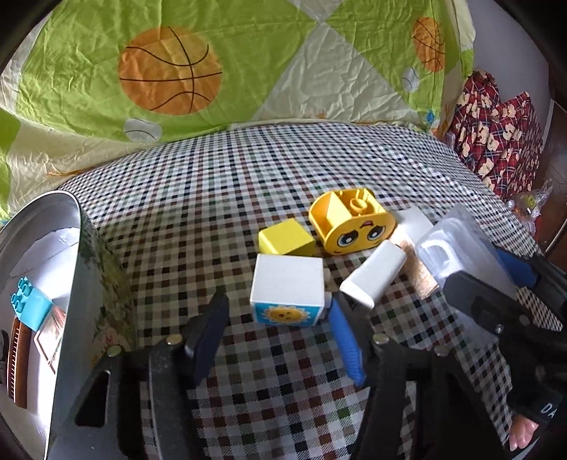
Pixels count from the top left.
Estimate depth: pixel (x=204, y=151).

The depth is 27.8cm.

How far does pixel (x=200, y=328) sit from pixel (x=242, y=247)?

Just about 9.3cm.

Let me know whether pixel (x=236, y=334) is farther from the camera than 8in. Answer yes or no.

No

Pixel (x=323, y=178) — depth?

Somewhere near 23.6cm.

